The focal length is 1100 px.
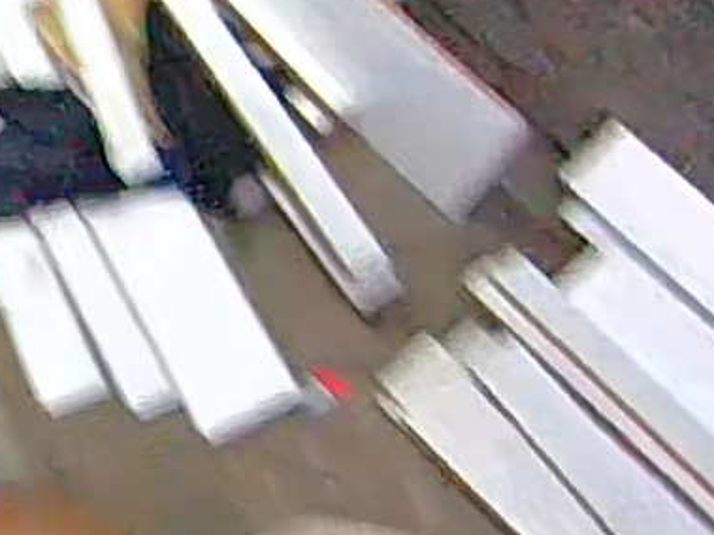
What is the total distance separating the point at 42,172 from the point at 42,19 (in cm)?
14.2

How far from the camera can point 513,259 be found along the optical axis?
0.966 m

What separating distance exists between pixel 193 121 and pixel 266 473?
0.989 feet

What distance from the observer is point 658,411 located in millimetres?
958

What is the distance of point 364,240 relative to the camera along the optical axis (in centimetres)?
92.6

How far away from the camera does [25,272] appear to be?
35.22 inches

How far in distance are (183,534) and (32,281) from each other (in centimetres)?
24.4

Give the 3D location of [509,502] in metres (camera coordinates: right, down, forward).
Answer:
(0.113, 0.181, 0.900)

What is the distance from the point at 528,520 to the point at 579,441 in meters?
0.078

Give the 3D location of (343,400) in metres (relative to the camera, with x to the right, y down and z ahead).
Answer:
(-0.013, 0.106, 0.901)

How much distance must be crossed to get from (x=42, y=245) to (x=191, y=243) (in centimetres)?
12.7

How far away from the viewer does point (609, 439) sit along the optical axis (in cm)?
91.6

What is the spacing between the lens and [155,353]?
2.941 ft

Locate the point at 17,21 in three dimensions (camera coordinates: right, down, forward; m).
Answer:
(-0.304, -0.222, 0.947)

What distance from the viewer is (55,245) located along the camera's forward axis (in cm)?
90.6

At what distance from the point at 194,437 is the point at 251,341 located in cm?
9.7

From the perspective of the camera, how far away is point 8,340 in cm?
87.4

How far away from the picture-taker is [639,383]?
955 mm
